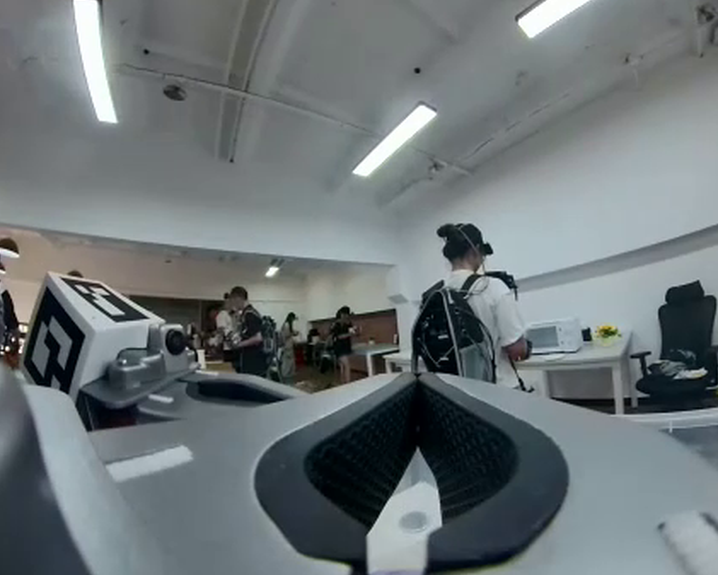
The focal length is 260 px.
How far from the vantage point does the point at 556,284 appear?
2.157 meters

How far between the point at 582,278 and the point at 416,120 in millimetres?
2193

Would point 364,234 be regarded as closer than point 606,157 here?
No

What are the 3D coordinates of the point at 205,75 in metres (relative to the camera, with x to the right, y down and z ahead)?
(-1.676, -1.987, 1.973)

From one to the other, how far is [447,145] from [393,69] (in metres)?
1.299

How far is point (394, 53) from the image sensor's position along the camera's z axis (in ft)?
5.595

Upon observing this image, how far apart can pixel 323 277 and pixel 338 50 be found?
544.1 centimetres

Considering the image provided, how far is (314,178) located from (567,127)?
3.489 metres

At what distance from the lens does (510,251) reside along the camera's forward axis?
8.511 ft

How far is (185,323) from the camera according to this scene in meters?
5.846

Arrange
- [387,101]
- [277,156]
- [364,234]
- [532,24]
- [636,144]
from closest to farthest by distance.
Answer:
1. [532,24]
2. [636,144]
3. [387,101]
4. [277,156]
5. [364,234]

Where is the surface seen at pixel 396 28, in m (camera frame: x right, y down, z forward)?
(0.188, -2.091, 1.457)

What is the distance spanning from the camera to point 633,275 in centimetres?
147.7

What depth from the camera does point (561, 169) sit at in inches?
75.45

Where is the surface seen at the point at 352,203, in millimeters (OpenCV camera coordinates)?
(-140, -1327, 4025)

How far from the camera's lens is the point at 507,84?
1749 mm

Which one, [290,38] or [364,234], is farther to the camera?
[364,234]

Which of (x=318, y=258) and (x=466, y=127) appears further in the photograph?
(x=318, y=258)

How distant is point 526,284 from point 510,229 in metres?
0.665

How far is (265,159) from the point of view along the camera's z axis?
3.345 m

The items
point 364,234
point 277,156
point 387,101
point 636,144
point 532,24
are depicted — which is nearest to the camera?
point 532,24

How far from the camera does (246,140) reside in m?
2.817

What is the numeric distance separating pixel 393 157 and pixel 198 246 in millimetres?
2787
